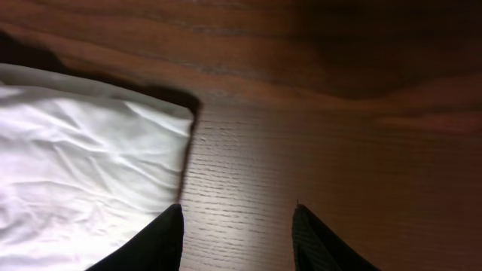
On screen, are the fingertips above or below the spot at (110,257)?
above
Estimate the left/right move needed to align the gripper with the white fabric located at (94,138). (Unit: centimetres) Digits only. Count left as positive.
+11.5
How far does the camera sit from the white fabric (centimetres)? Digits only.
19.3
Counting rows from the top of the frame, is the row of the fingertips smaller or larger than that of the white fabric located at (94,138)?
larger
